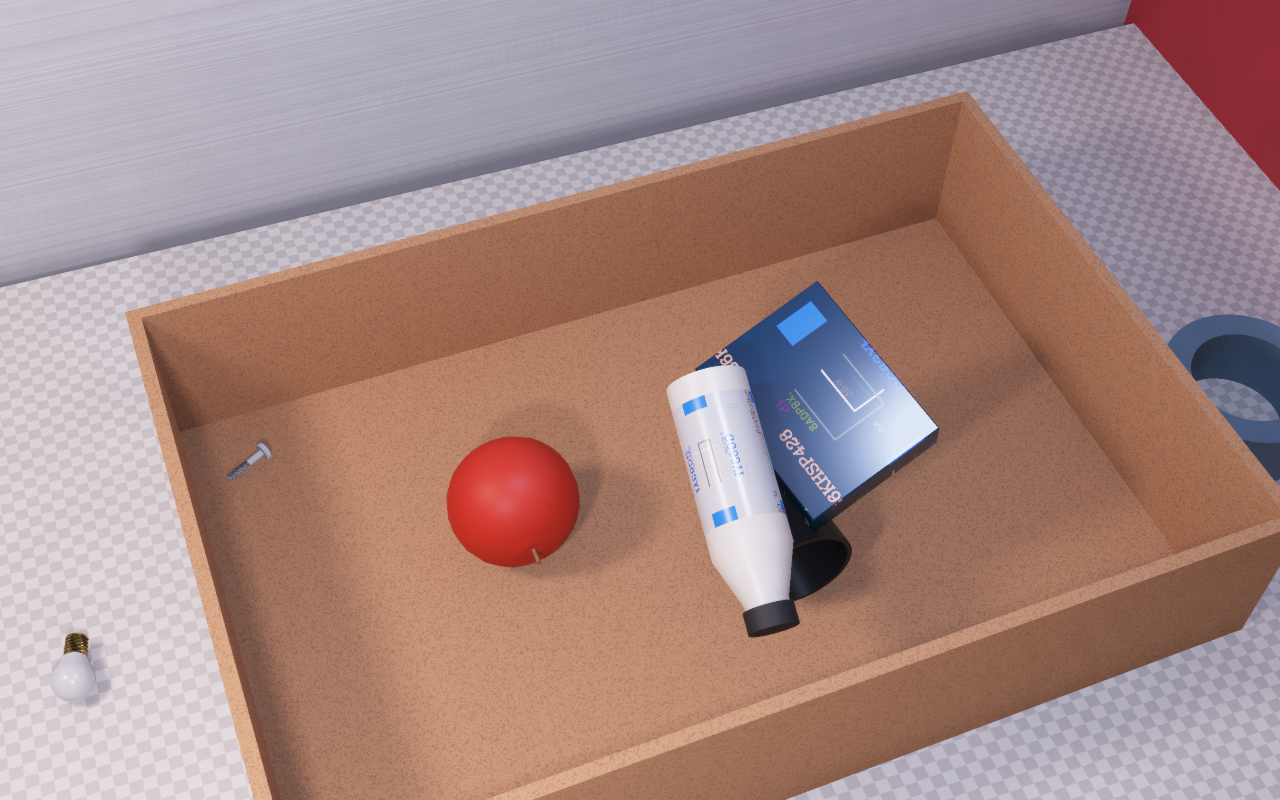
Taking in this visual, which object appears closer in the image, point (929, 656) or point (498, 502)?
point (929, 656)

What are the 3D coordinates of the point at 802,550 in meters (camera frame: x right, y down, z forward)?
(0.104, 0.097, 1.027)

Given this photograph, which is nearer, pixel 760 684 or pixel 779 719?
pixel 779 719

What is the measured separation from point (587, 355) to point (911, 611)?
29.6cm

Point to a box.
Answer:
[826,405]

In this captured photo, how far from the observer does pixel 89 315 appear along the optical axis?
1.159 m

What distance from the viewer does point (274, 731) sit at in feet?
3.125

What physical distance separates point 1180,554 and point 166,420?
0.592 meters

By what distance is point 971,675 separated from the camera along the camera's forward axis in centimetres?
90.0

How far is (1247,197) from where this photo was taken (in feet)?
4.127

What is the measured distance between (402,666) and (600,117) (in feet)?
1.642

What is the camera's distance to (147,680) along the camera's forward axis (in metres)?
0.975

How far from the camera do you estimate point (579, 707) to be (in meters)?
0.966

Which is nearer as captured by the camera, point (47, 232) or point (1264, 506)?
point (1264, 506)

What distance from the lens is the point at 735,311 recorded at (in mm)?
1169

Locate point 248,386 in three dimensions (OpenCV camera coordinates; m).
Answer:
(-0.265, -0.009, 1.082)

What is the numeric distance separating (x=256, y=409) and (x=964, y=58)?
675 millimetres

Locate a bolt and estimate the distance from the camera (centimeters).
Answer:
(250, 461), 106.6 centimeters

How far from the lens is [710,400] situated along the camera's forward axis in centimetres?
91.6
